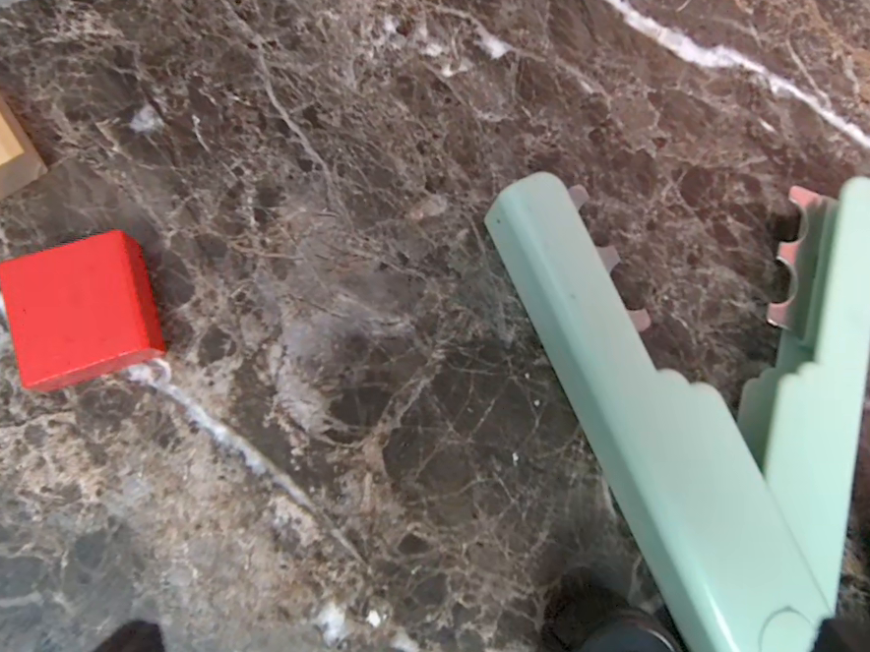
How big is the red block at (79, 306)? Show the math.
Physical size ≈ 3.2 cm
Endpoints: (63, 245), (98, 378)
Size in the image = sqrt((98 - 63)^2 + (378 - 245)^2) = 138 px
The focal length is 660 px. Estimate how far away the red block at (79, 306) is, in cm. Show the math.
Distance = focal length * physical size / size in the image = 660 * 3.2 / 138 = 15.3 cm
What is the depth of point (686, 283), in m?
0.206
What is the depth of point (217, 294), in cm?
18.2
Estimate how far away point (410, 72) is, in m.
0.205
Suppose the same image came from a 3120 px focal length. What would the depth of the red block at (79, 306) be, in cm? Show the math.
Distance = focal length * physical size / size in the image = 3120 * 3.2 / 138 = 72.3 cm
